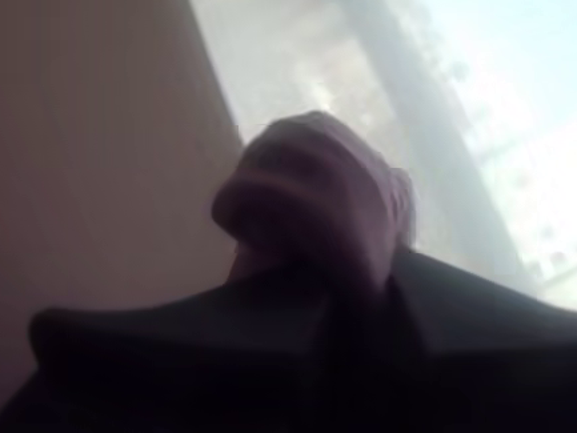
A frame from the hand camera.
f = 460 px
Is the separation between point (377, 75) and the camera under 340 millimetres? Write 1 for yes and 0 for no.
0

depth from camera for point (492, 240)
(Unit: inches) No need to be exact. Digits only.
20

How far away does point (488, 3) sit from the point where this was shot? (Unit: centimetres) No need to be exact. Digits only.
49

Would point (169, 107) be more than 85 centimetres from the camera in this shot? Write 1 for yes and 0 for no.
0

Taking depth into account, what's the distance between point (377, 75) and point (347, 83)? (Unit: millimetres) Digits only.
42

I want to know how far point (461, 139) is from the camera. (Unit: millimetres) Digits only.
522

